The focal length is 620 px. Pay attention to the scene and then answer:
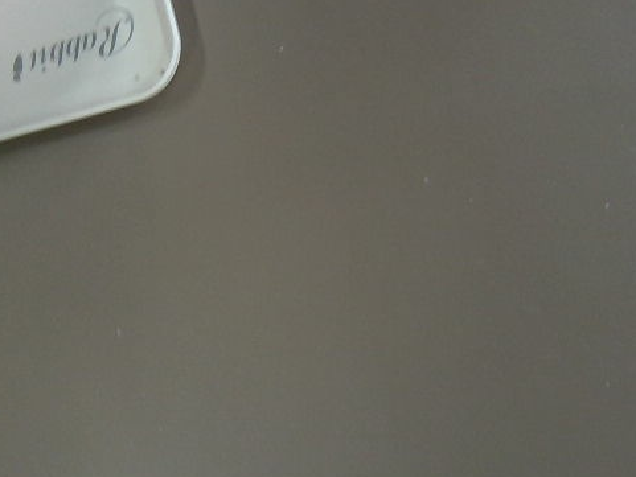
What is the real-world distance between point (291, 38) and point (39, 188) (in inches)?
7.27

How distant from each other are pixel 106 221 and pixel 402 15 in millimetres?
215

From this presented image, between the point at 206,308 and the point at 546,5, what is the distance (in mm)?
255

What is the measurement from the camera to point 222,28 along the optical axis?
1.174 ft

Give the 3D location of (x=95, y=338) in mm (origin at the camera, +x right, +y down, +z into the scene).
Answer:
(-139, 63, 385)

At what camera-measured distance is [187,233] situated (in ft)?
1.213

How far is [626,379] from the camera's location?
1.092ft

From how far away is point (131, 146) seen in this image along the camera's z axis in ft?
1.222

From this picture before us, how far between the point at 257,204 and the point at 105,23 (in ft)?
0.472

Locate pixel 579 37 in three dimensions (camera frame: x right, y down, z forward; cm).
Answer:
(13.8, -10.6, 32.5)

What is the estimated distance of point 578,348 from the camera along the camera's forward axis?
1.102 ft

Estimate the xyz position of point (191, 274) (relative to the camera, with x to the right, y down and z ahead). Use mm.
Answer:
(-77, 22, 371)

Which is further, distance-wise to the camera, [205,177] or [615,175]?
[205,177]

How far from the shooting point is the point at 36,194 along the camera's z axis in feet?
1.265

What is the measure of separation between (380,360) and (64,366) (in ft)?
0.658

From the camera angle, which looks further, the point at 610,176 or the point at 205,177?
the point at 205,177

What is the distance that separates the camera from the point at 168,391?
1.242 ft

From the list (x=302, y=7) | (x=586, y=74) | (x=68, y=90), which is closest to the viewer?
(x=586, y=74)

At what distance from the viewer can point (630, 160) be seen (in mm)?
325

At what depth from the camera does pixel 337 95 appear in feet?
1.144

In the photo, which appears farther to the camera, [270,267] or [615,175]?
[270,267]

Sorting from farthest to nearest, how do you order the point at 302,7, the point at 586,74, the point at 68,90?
1. the point at 68,90
2. the point at 302,7
3. the point at 586,74
